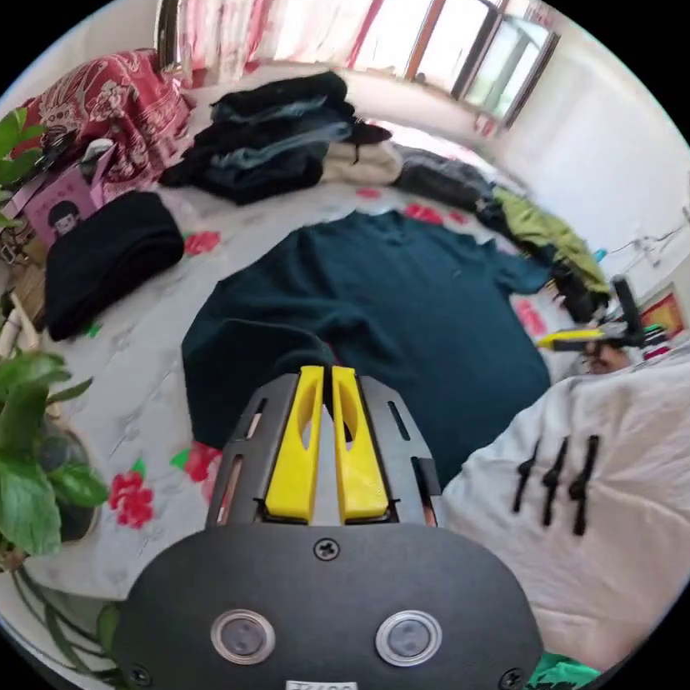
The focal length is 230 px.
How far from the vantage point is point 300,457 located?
0.07m

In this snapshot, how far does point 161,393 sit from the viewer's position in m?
0.23

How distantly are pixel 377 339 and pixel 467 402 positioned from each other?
0.16 m

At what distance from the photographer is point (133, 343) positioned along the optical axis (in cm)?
24.2

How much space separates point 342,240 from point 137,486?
474 millimetres

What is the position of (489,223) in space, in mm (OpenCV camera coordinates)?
(498, -424, 669)

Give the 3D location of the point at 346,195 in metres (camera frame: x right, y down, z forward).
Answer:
(0.007, -0.370, 0.520)

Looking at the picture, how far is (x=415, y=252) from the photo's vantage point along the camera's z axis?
1.438 ft

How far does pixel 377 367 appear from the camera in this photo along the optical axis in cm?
30.7

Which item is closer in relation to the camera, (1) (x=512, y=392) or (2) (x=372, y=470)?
(2) (x=372, y=470)

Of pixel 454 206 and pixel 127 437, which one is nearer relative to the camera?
pixel 127 437

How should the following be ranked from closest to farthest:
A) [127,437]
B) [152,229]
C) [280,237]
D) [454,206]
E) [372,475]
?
[372,475]
[127,437]
[152,229]
[280,237]
[454,206]

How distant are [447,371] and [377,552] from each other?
32.2cm

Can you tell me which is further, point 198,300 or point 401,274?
point 401,274

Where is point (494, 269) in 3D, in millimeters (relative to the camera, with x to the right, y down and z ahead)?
(370, -192, 503)

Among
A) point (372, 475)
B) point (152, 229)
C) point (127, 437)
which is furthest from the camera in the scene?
point (152, 229)

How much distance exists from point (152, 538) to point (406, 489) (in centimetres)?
29.2

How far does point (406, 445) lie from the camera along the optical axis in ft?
0.25

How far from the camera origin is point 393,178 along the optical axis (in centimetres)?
57.8

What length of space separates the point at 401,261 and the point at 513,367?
0.28m

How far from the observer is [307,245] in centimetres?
36.4

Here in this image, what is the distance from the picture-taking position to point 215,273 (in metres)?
0.32

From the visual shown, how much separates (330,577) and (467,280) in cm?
51.7
